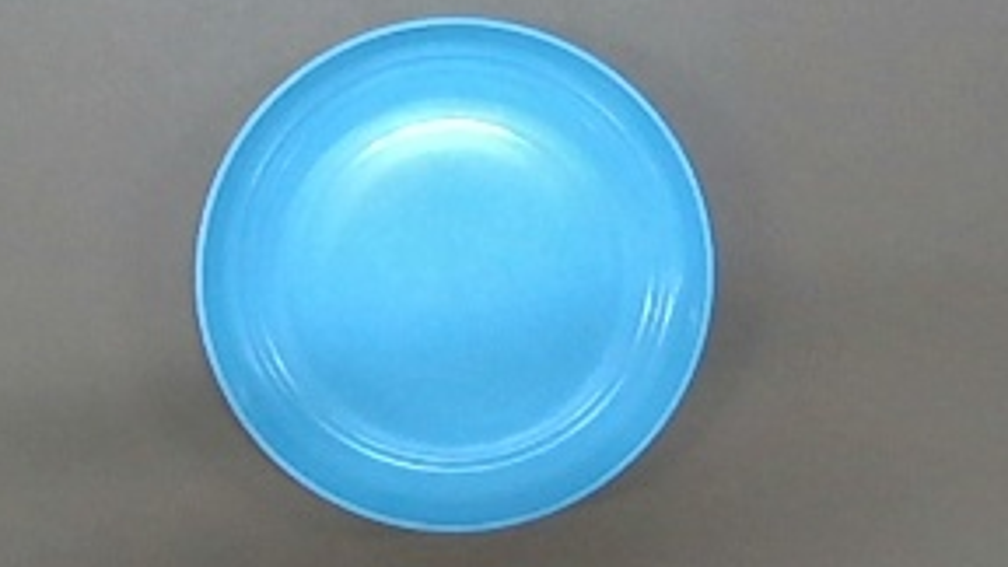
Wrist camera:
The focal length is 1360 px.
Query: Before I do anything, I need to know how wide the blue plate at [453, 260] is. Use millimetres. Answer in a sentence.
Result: Measured across, the blue plate at [453, 260] comes to 197 millimetres.
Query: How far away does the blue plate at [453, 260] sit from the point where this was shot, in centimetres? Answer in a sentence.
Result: The blue plate at [453, 260] is at a depth of 53.6 centimetres.
